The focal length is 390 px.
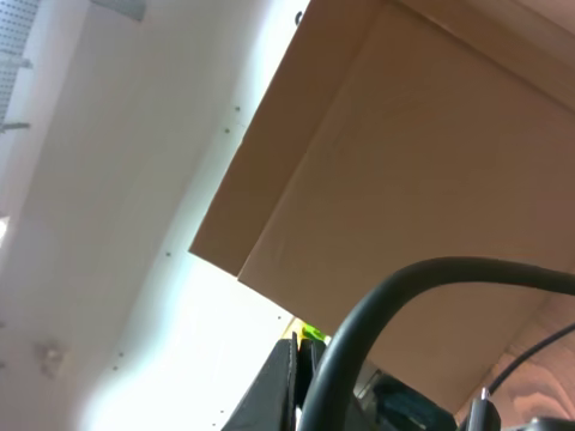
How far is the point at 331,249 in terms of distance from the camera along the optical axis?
0.880 meters

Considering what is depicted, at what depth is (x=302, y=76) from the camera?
806mm

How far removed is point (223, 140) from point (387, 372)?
5.384 feet

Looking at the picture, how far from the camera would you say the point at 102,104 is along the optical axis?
2.234 meters

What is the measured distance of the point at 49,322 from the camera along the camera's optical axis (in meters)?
2.667

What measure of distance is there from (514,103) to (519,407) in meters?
0.587

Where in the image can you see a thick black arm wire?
(427, 281)

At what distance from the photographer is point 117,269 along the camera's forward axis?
2.508 m

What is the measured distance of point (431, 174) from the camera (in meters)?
0.798

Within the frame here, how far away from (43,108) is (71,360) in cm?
170.7

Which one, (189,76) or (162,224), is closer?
(189,76)

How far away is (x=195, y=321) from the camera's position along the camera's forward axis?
254.6cm

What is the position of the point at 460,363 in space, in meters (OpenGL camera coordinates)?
(0.398, -0.340, -0.874)

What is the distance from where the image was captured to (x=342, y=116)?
0.808 meters

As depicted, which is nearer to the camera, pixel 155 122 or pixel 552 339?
pixel 552 339

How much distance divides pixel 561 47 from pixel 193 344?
2.495 m

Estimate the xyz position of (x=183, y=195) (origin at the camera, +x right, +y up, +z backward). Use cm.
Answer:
(-61.1, 11.8, -232.9)

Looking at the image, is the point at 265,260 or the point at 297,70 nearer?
the point at 297,70
